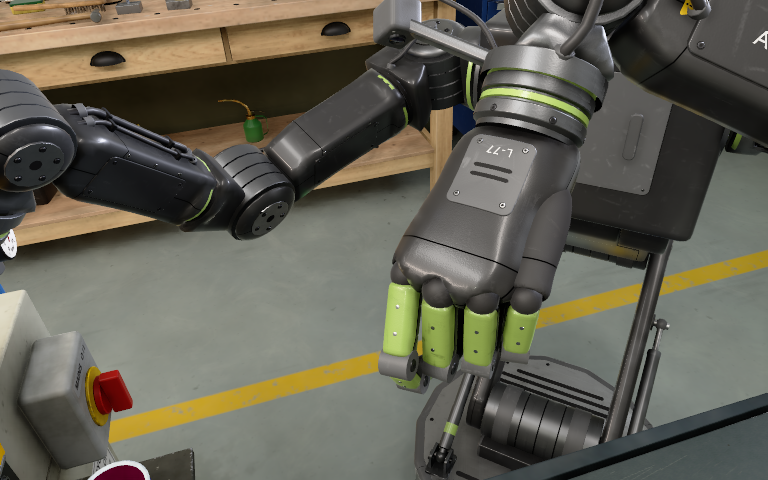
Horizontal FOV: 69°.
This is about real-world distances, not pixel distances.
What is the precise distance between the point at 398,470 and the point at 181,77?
1.901 meters

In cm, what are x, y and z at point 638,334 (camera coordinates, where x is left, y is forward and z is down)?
(-48.9, 108.1, 18.1)

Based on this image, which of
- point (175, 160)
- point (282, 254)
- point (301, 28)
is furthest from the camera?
point (282, 254)

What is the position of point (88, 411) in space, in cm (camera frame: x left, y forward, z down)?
(33.8, 64.4, 19.6)

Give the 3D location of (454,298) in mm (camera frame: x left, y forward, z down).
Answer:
(-33, 264, 27)

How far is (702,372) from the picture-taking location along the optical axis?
161.7 centimetres

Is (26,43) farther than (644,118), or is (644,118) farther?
(26,43)

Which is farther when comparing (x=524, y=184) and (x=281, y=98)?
(x=281, y=98)

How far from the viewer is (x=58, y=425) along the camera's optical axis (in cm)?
62.2

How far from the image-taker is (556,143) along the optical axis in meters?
0.281

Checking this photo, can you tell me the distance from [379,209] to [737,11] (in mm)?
2131

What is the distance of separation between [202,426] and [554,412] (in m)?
0.958

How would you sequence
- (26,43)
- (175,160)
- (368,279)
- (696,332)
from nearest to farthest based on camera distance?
1. (175,160)
2. (26,43)
3. (696,332)
4. (368,279)

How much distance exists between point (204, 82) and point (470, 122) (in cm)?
120.2

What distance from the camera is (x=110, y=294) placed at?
2.020 meters

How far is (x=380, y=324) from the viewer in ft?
6.018

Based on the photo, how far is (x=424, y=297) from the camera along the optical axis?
27.0cm

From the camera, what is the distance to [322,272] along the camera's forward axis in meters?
2.067

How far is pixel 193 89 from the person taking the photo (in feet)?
8.221

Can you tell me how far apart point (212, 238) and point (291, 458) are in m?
1.101

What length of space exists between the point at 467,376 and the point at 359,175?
4.104ft

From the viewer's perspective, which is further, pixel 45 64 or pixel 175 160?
pixel 45 64

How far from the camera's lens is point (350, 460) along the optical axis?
1440mm
